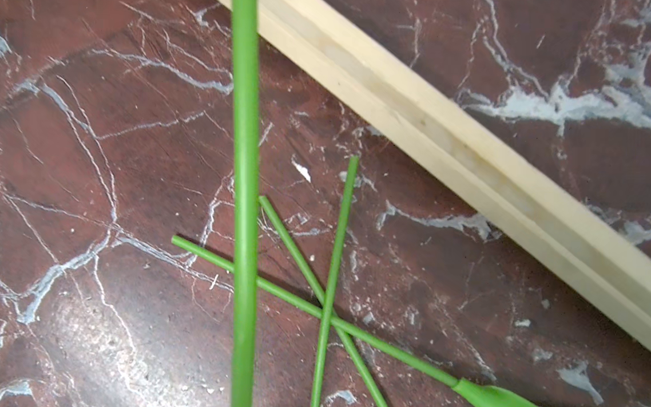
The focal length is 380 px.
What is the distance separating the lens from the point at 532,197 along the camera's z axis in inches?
7.74

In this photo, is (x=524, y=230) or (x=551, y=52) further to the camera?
(x=551, y=52)

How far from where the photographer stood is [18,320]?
0.645 ft

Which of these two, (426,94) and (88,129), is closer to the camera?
(426,94)

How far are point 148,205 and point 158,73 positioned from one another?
2.97 inches

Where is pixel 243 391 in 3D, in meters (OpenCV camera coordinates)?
(-0.018, 0.039, 0.081)

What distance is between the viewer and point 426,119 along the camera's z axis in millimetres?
199

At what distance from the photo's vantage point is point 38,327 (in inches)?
7.79

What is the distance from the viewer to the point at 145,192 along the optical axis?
21.8cm

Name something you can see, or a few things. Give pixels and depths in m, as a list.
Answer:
- held stem (242, 178): 0.074 m

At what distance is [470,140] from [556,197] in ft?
0.141

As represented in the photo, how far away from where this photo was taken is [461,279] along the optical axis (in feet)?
0.776

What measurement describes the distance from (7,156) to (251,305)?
23.1cm

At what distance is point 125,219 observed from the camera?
0.214 metres

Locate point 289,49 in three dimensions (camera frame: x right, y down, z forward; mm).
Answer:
(-23, -79, 225)

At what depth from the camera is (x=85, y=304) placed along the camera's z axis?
0.669 feet

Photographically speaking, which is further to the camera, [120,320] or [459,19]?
[459,19]

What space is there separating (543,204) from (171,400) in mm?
210
